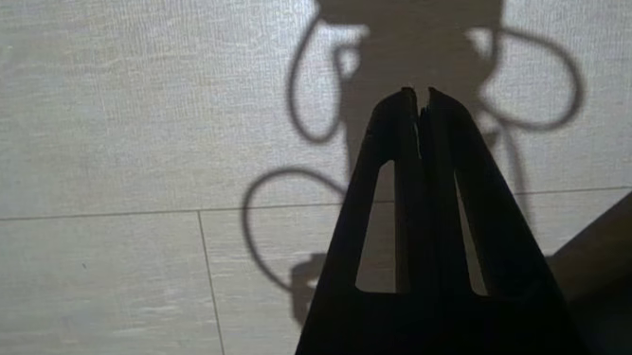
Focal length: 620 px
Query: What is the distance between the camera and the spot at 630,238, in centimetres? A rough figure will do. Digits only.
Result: 49
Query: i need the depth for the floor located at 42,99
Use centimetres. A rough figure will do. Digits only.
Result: 49
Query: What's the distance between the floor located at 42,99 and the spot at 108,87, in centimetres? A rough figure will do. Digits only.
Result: 5
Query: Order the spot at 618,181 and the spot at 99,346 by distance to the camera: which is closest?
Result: spot at 618,181
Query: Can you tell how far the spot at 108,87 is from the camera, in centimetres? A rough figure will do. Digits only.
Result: 48
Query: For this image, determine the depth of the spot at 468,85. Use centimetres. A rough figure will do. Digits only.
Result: 45
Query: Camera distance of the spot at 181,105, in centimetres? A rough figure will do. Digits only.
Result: 48
